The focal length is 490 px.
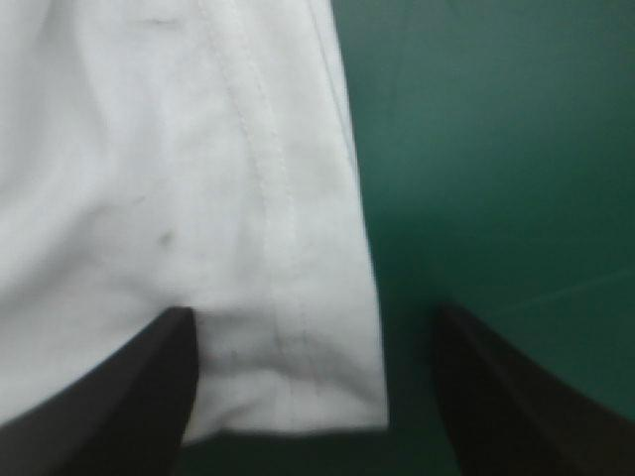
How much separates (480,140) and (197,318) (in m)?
0.079

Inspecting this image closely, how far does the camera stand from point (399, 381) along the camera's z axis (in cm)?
12.8

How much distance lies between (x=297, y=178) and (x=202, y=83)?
0.098 ft

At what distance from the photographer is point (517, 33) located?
0.109 m

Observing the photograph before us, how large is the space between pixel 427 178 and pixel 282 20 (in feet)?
0.158

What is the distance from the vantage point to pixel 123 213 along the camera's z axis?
115mm

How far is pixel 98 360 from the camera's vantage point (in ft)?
0.404

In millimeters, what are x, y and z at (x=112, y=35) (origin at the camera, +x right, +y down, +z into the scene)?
(-44, -39, 107)

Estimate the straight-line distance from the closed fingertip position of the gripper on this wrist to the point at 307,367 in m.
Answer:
0.007

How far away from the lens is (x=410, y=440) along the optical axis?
132 millimetres

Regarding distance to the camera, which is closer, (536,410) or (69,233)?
(536,410)

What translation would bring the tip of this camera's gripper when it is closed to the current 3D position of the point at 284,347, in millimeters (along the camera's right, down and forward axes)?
(-9, 1, -1)

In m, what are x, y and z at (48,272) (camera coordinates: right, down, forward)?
(-0.064, 0.014, 0.119)

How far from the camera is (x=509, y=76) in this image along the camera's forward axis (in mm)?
111

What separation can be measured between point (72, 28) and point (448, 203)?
0.093 metres

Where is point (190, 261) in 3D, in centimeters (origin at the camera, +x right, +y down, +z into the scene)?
(-2.9, 1.1, 11.6)

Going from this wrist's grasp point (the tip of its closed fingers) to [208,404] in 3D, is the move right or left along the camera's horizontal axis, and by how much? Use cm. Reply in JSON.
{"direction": "left", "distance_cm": 2.8}

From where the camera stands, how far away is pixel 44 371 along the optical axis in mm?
125

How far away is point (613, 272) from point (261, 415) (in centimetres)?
9.5

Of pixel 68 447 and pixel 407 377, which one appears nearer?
pixel 68 447

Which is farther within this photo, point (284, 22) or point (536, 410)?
point (284, 22)

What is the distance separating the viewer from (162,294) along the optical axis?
0.386 ft

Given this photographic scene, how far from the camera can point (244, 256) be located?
0.379 feet

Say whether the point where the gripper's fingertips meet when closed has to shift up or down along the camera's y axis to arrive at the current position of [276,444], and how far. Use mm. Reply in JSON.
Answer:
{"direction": "down", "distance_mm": 30}
